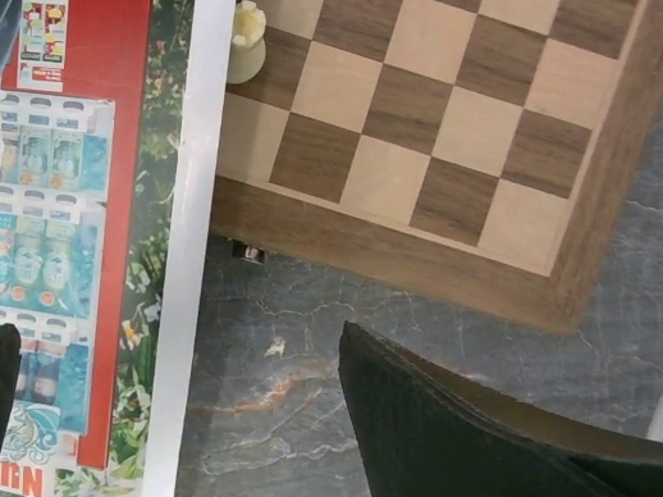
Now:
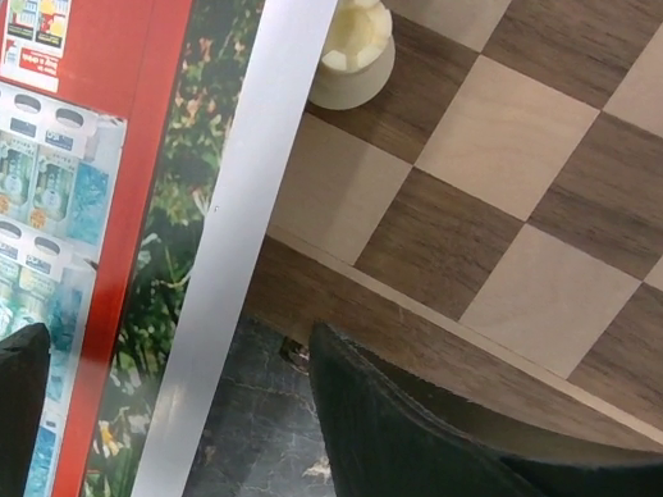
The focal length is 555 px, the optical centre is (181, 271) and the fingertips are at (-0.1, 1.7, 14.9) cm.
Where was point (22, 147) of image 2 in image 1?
[39, 134]
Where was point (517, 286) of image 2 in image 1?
[367, 173]
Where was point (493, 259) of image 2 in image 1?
[349, 159]
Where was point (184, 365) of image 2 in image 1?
[180, 256]
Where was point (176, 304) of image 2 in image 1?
[167, 213]
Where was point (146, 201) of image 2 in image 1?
[135, 151]
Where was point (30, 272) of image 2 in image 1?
[54, 222]
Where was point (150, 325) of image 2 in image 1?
[151, 236]
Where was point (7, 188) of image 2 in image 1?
[29, 166]
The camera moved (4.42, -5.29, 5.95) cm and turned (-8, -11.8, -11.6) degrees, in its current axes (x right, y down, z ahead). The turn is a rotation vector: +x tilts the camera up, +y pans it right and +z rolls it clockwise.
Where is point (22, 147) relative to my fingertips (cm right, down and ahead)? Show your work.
In image 1: (39, 134)
Lens distortion: small
With the camera's turn undone = (39, 134) rotated by (8, 11.8, 11.6) degrees = (191, 38)
Parallax in x = 191 - 22 = 169 px
Pixels from centre = 191 - 181 = 10 px
Depth = (focal length · move right - pixels from centre · move ahead) / parallax = (555 · 4.42 - 10 · 5.95) / 169 = (2453.1 - 59.5) / 169 = 2393.6 / 169 = 14.2 cm
Right of the camera = (x - centre x) · depth / focal length = (22 - 181) · 14.2 / 555 = -4.1 cm
Down from the camera = (y - centre y) · depth / focal length = (147 - 271) · 14.2 / 555 = -3.2 cm
Offset = (right, down, depth) - fingertips = (-4.1, -3.2, 14.2) - (-0.1, 1.7, 14.9) = (-4.0, -4.9, -0.7) cm
Between the fingers? no
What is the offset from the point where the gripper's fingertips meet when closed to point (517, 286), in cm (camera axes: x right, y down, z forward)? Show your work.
In image 1: (367, 173)
Lens distortion: small
With the camera's turn undone = (367, 173) rotated by (8, 11.8, 11.6) degrees = (541, 134)
Parallax in y = 134 - 286 = -152 px
Pixels from centre = 134 - 271 = -137 px
Depth = (focal length · move down - pixels from centre · move ahead) / parallax = (555 · (-5.29) - (-137) · 5.95) / (-152) = (-2935.95 - (-815.15)) / (-152) = -2120.8 / (-152) = 14.0 cm
Right of the camera = (x - centre x) · depth / focal length = (517 - 181) · 14.0 / 555 = 8.5 cm
Down from the camera = (y - centre y) · depth / focal length = (286 - 271) · 14.0 / 555 = 0.4 cm
Offset = (right, down, depth) - fingertips = (8.5, 0.4, 14.0) - (-0.1, 1.7, 14.9) = (8.6, -1.3, -0.9) cm
Between the fingers? no
